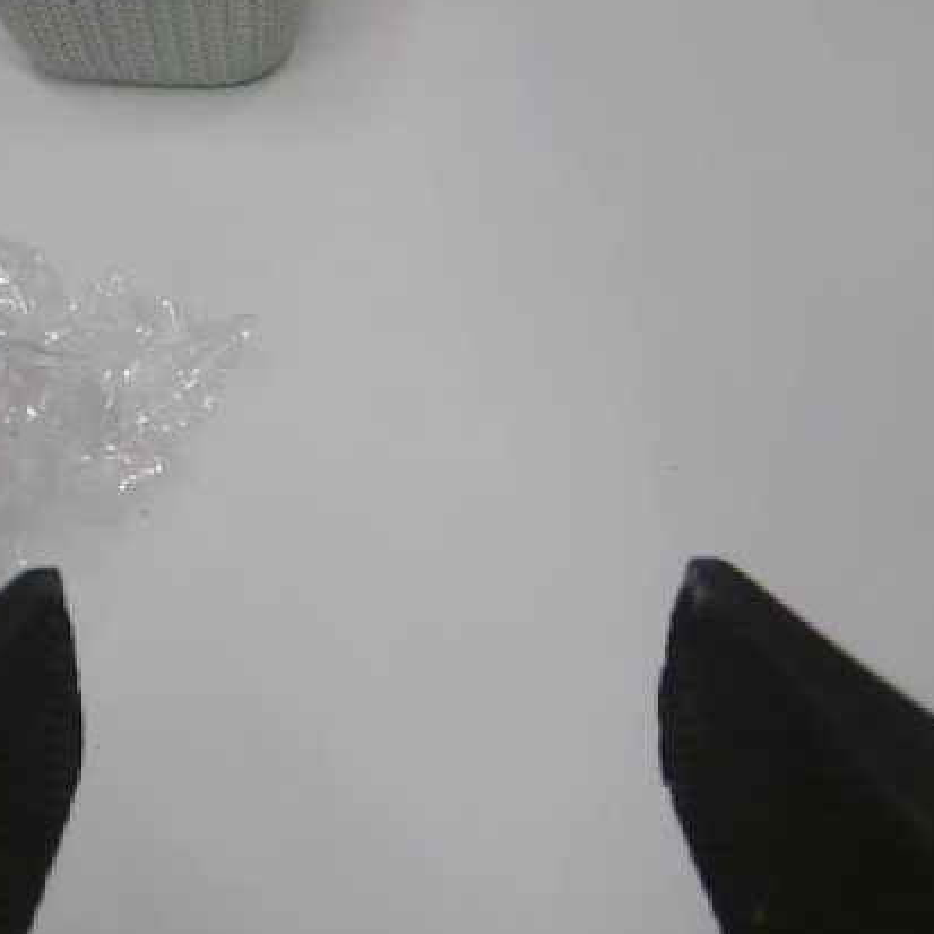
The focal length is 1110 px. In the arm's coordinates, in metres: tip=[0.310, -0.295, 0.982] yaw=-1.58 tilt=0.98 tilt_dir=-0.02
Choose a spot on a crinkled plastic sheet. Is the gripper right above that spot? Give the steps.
Crinkled plastic sheet: pixel (111, 372)
Going straight down, the gripper lands at: (343, 878)
Error right in the picture ≈ -0.086 m
Error up in the picture ≈ 0.175 m
Picture right, in the arm's axes = (cos(yaw), sin(yaw)) = (cos(-1.58), sin(-1.58)) = (-0.009, -1.000)
Picture up, in the arm's axes = (-sin(yaw), cos(yaw)) = (1.000, -0.009)
Move = error right × picture right + error up × picture up = -0.086 × (-0.009, -1.000) + 0.175 × (1.000, -0.009) = (0.176, 0.084) m
Goal = tip + move = (0.310, -0.295) + (0.176, 0.084) = (0.486, -0.211) m
Distance to move = √(0.176² + 0.084²) = 0.195 m
Lined up (within 0.02 m)? 0.195 ≥ 0.02, so no
